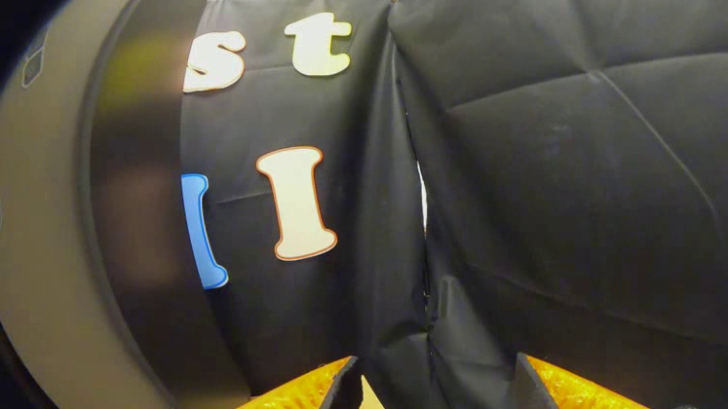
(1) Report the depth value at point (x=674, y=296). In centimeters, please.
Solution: Approx. 19.9 cm.
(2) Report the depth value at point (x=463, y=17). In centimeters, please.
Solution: Approx. 49.8 cm.
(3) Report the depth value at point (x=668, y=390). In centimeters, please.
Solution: Approx. 18.2 cm.
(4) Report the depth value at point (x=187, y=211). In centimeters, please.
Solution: Approx. 59.8 cm.
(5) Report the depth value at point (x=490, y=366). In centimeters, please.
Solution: Approx. 62.8 cm.
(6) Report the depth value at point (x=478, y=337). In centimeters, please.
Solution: Approx. 66.7 cm.
